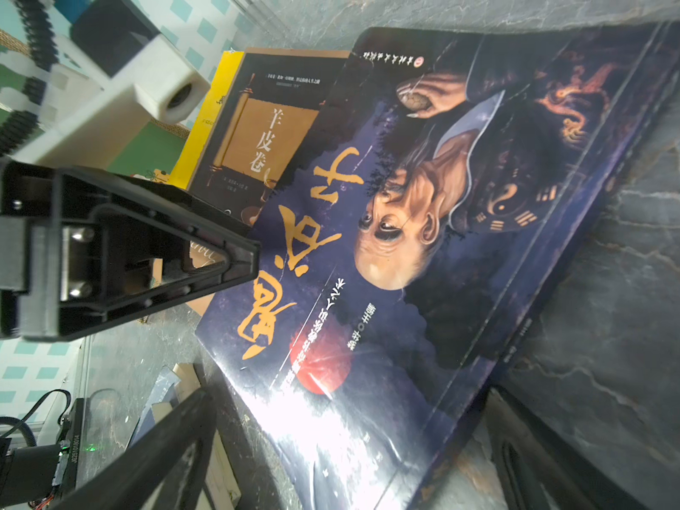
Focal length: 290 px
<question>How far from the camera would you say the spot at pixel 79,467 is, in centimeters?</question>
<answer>42.0cm</answer>
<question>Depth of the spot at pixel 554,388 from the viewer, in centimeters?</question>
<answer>9.2cm</answer>
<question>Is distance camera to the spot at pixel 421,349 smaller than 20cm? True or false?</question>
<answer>true</answer>
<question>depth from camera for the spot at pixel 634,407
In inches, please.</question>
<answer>3.1in</answer>
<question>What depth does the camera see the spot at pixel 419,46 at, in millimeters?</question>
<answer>147mm</answer>
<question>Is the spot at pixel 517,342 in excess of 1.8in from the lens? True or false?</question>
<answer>true</answer>
